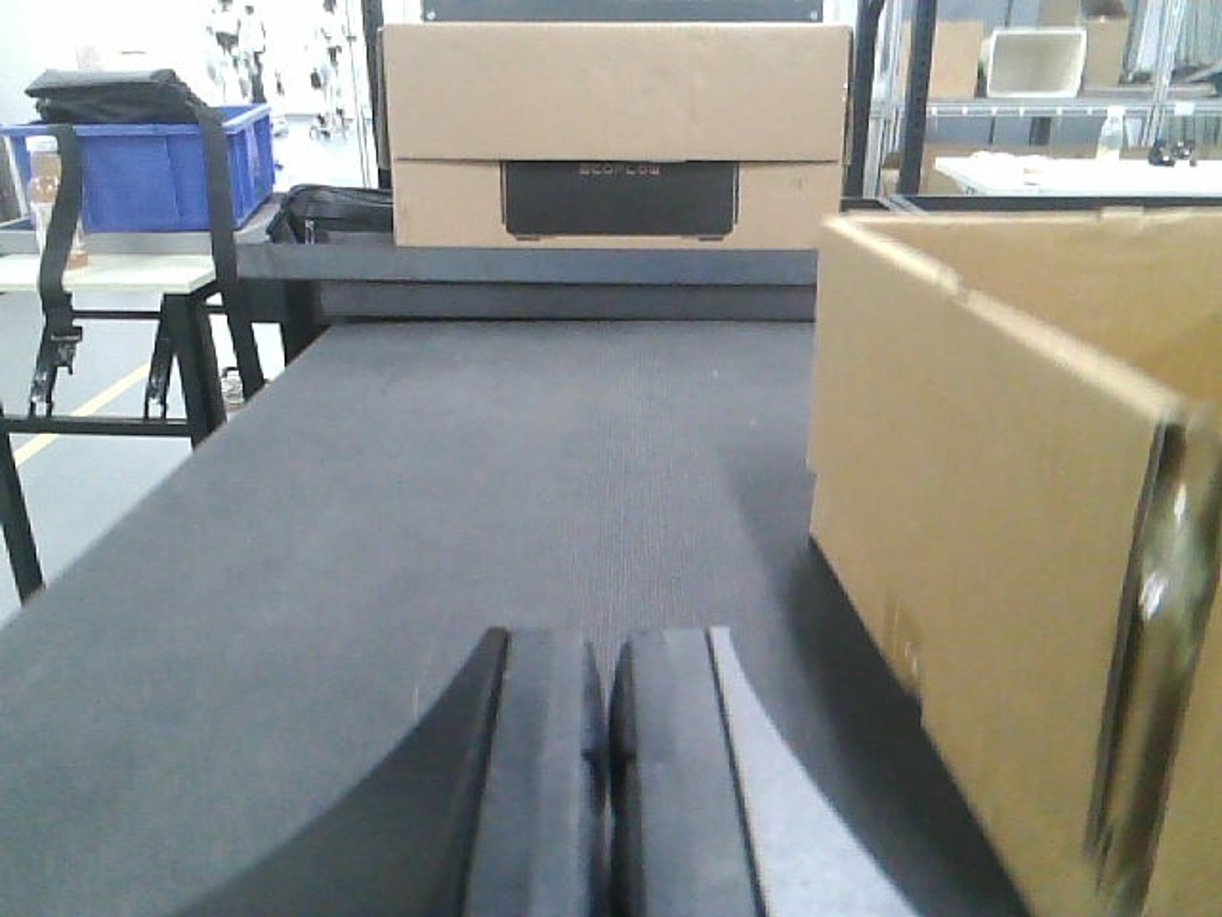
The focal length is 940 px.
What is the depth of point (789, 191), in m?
1.01
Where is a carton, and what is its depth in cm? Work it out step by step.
Location: (545, 134)
Opposite edges: (390, 136), (842, 136)
Span in pixels = 842 - 390 = 452 px
Actual span ≈ 47.4 cm
Distance = focal length · actual span / span in pixels = 940 · 47.4 / 452 = 98.6 cm
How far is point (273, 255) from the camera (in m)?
1.02
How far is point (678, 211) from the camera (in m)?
1.01
